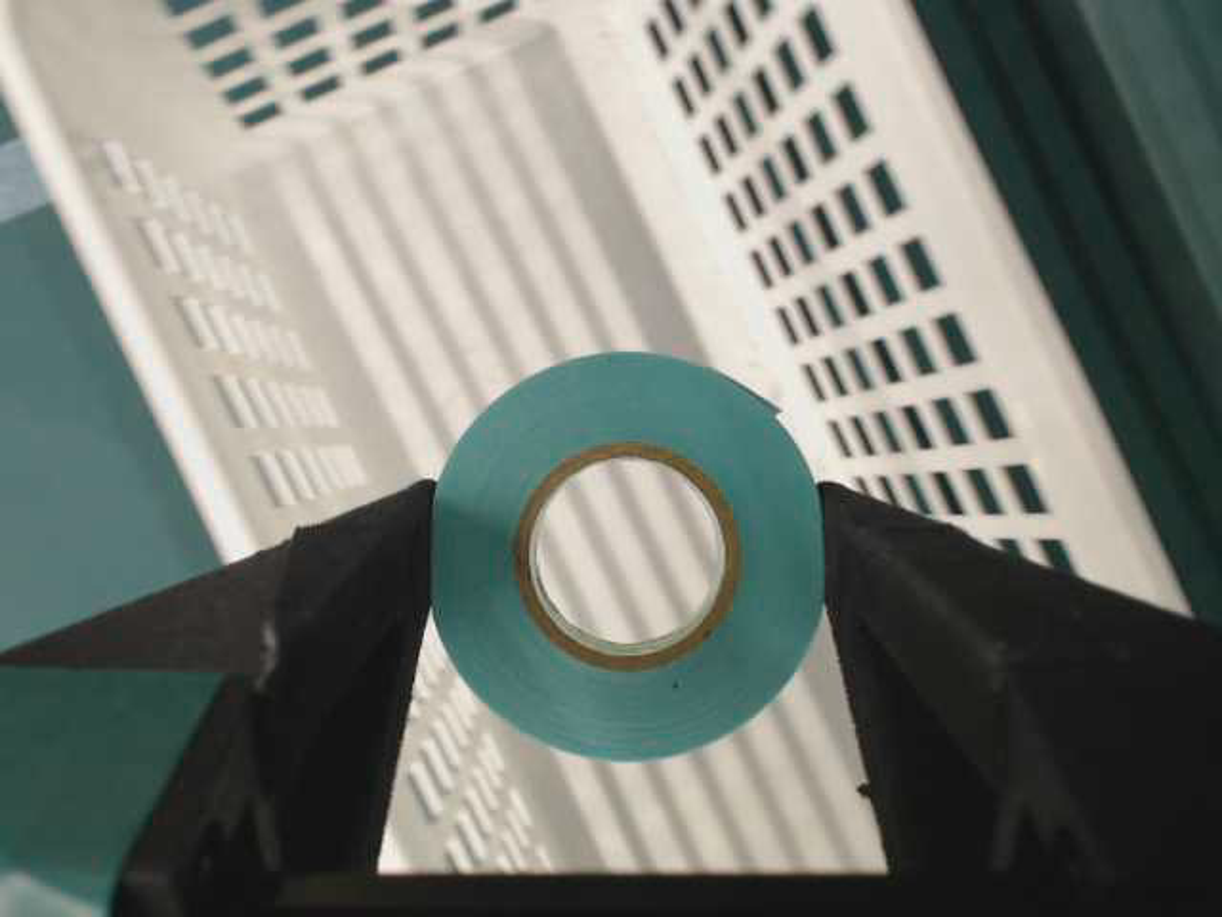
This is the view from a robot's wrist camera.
How wide is the tape from the gripper's point of view? Answer in centimetres.
Answer:
Best guess: 4.6 cm.
Please tell me the depth of the white basket as seen from the camera. Answer in centimetres.
Answer:
It's about 32.0 cm away.
How far does the white basket at pixel x=382, y=249 sit from the tape at pixel x=631, y=698? Answer in centimetres.
Answer:
My estimate is 19.5 cm.
